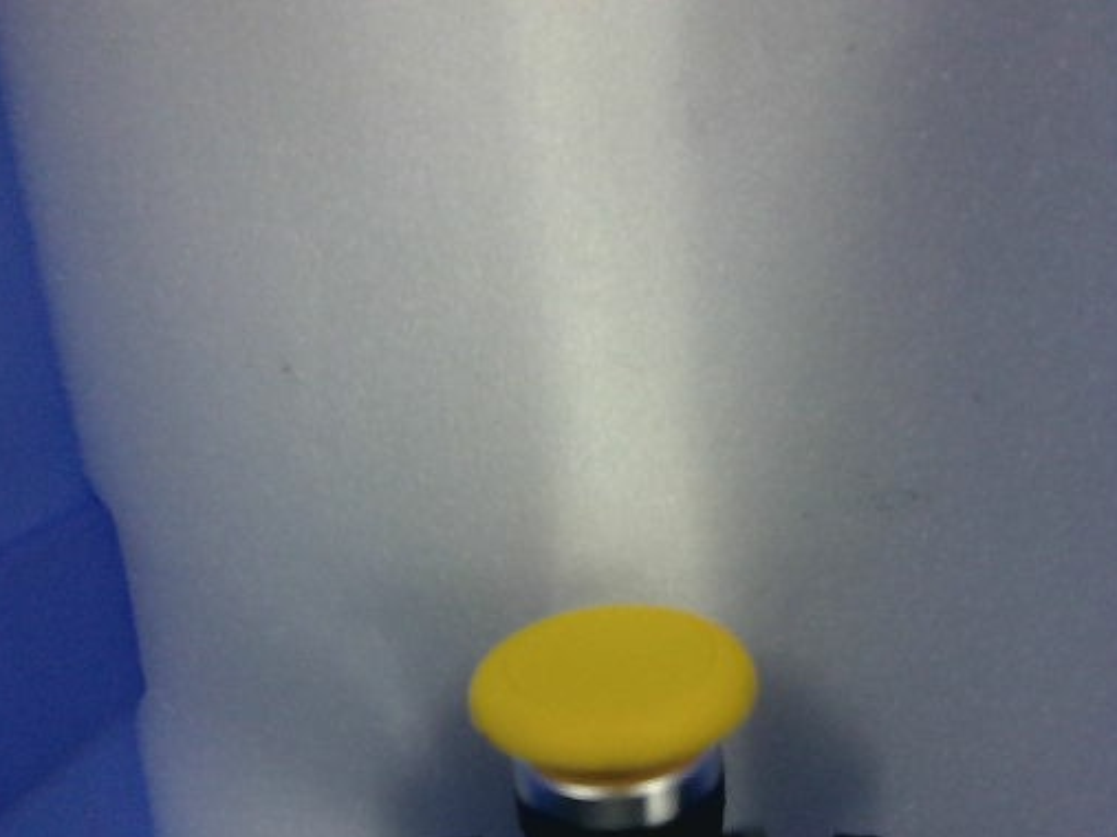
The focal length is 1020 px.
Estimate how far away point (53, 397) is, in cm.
15.2
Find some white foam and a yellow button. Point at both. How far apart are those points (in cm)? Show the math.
White foam: at (805, 322), depth ≈ 15.0 cm
Yellow button: at (600, 692), depth ≈ 13.9 cm
Offset across the image ≈ 6.0 cm
Depth offset = 15.0 - 13.9 = 1.1 cm
Straight-line distance = sqrt(offset across the image^2 + depth offset^2) = sqrt(6.0^2 + 1.1^2) = 6.1 cm
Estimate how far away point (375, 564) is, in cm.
16.2
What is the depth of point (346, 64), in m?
0.143
